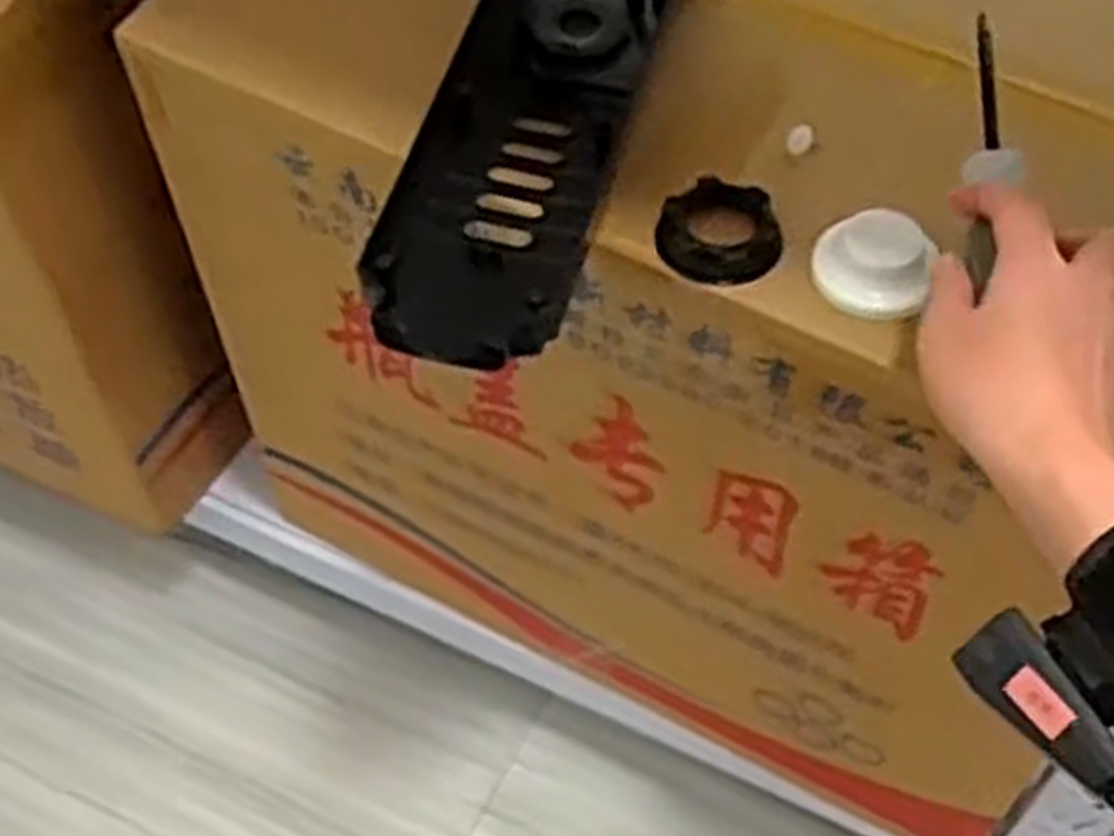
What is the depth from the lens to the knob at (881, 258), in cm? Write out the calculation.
Edges: (810, 258), (937, 258)
Actual size across the line of sight ≈ 5.6 cm
Size in pixels = 937 - 810 = 127 px
Focal length ≈ 1390 px
Depth = focal length · actual size / size in pixels = 1390 · 5.6 / 127 = 61.3 cm
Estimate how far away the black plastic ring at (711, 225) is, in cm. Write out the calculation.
Edges: (653, 233), (782, 233)
Actual size across the line of sight ≈ 5.9 cm
Size in pixels = 782 - 653 = 129 px
Depth = focal length · actual size / size in pixels = 1390 · 5.9 / 129 = 63.6 cm
